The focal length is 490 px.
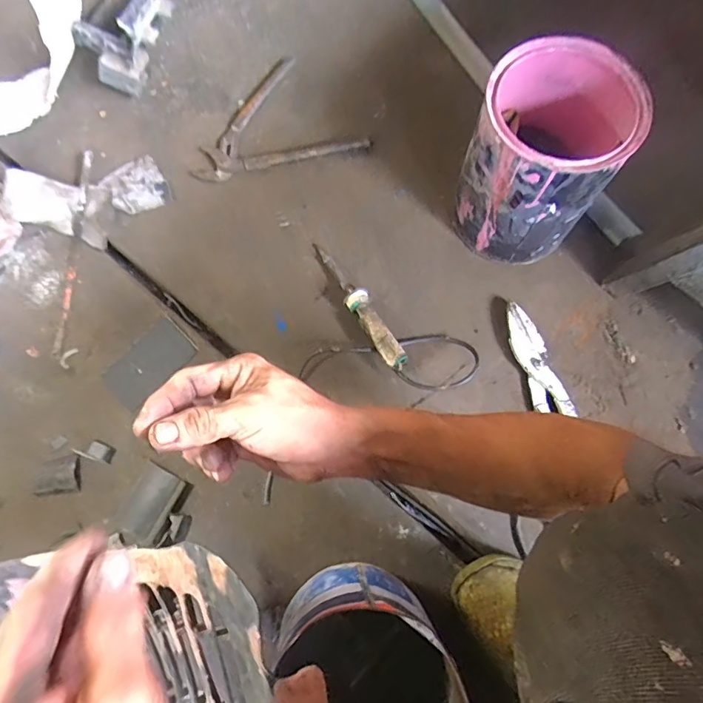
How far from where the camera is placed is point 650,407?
598 mm

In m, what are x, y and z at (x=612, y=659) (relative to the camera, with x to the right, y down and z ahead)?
(0.090, 0.106, 0.167)

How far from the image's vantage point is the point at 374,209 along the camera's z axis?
0.658 meters

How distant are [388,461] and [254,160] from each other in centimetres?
52.8

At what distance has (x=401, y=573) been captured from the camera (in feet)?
1.815

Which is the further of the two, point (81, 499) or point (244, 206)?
point (244, 206)

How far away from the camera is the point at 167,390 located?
30.0cm

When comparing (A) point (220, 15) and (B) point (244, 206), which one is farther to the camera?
(A) point (220, 15)

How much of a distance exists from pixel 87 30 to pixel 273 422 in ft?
2.259

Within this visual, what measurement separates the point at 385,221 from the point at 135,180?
364 mm

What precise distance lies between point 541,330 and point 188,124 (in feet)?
1.917

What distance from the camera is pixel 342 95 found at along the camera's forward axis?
28.65 inches

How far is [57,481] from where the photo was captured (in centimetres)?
58.4

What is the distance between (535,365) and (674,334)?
184mm

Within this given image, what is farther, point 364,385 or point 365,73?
point 365,73

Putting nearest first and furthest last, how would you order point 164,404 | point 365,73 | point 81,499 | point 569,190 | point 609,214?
point 164,404 < point 569,190 < point 81,499 < point 609,214 < point 365,73

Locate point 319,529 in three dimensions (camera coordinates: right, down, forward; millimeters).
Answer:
(-38, 209, 569)

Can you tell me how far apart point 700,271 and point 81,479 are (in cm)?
74.2

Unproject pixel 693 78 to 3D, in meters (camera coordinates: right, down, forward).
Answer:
(0.453, -0.362, 0.642)

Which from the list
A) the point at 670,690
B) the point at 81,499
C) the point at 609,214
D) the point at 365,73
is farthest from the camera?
the point at 365,73

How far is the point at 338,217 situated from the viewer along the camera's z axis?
666 millimetres

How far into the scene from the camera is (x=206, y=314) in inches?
25.35

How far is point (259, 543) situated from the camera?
0.569 metres
